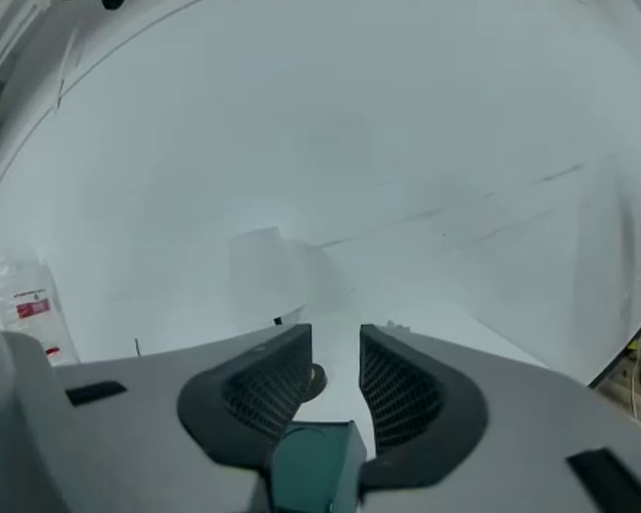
> How far is the spot at pixel (218, 313) from me, looking through this camera? Answer in a sentence.
The photo places the spot at pixel (218, 313) at a depth of 59 centimetres.
> Is the gap between the camera and the spot at pixel (155, 194) smaller than 20 centimetres? (Y/N)
N
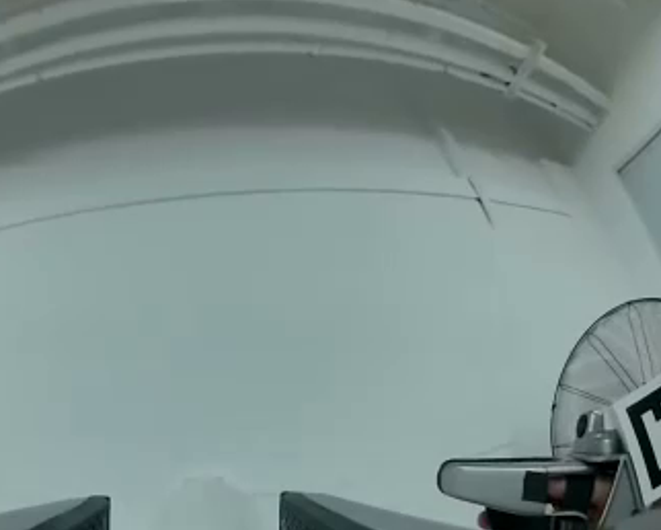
> How far is the spot at pixel (40, 370) from me, looking through this camera? Answer in a sentence.
The photo places the spot at pixel (40, 370) at a depth of 68 centimetres.
> Is the gap between the camera and the spot at pixel (23, 163) smaller than 90 centimetres? (Y/N)
N
